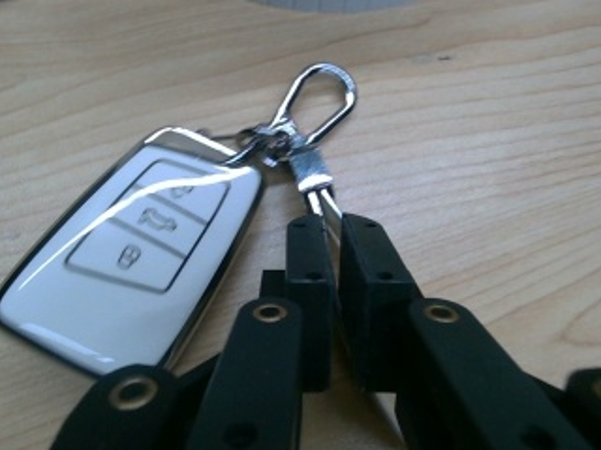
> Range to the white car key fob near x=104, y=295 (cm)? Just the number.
9.4
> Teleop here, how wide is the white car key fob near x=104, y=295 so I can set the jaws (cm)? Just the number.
4.2
